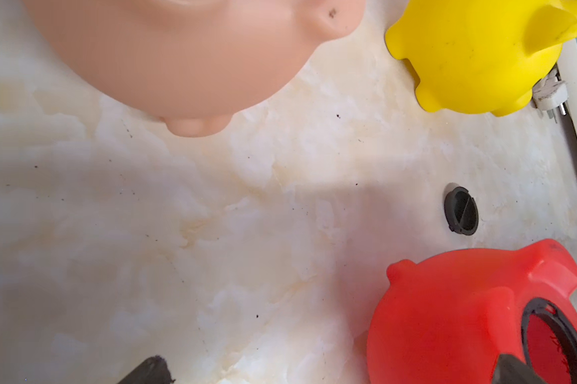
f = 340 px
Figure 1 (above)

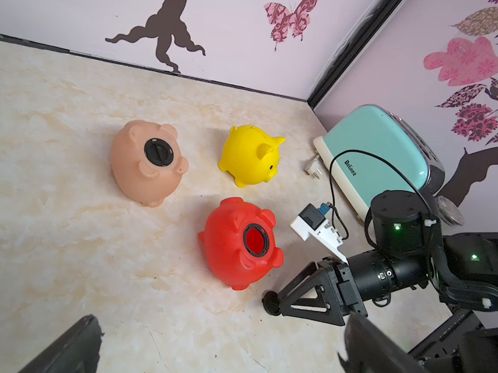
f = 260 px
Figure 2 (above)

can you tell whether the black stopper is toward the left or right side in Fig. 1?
Right
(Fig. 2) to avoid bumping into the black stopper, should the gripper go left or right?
Right
